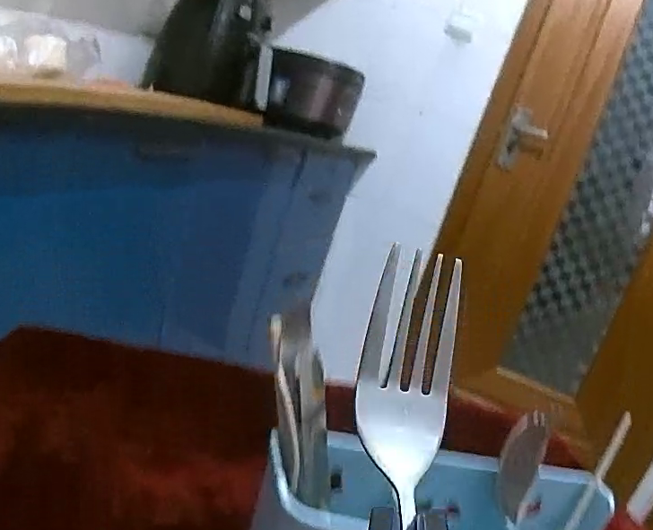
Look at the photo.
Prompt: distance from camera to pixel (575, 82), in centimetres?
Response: Pixel (575, 82) sits about 135.5 cm away.

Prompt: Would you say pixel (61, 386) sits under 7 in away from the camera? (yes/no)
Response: no

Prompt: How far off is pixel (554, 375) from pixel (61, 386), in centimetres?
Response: Looks like 140.7 cm.

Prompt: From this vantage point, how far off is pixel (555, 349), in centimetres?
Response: I'd say 147.0 cm.

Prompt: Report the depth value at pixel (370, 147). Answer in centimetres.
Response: Estimated at 160.8 cm.

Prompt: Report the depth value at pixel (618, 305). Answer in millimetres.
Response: 1389 mm or so.

